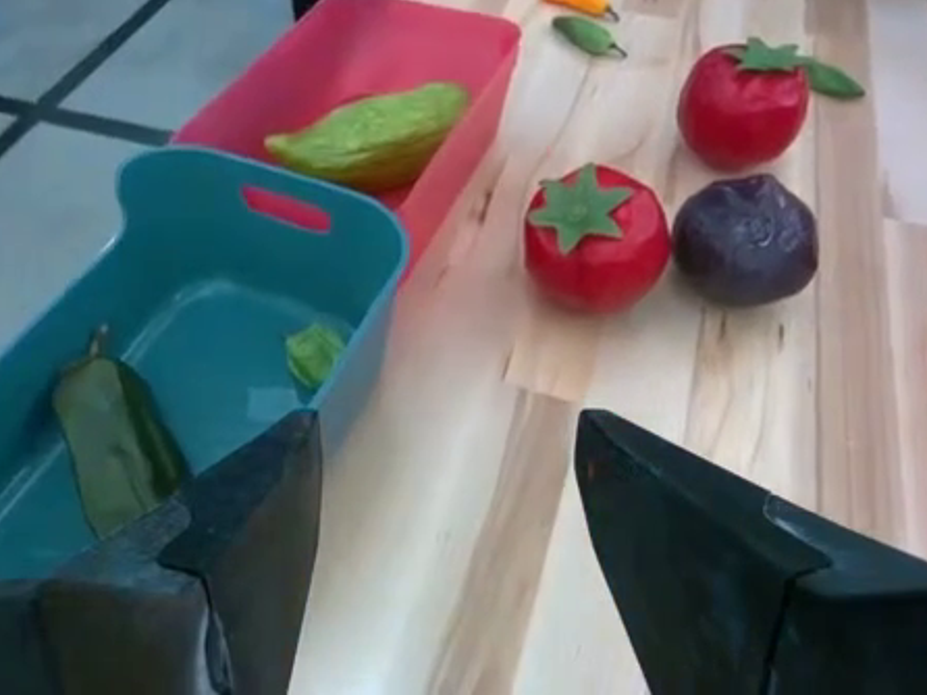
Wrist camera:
In image terms, the vertical direction the red basket at x=377, y=42 must move to reach the dark green vegetable at x=127, y=462 is down.
direction to move the teal basket at x=217, y=277 to reach the red basket at x=377, y=42, left or right: right
Measured against the bumpy green gourd at x=368, y=146, the teal basket at x=217, y=277 falls to the left in the image.
Vertical direction of the bumpy green gourd at x=368, y=146 from the teal basket at x=217, y=277 in the frame: up
With the red basket at x=377, y=42 as reference, camera depth of the dark green vegetable at x=127, y=462: closer.
In the image, the dark green vegetable at x=127, y=462 is, relative to the red basket at x=377, y=42, on the left.
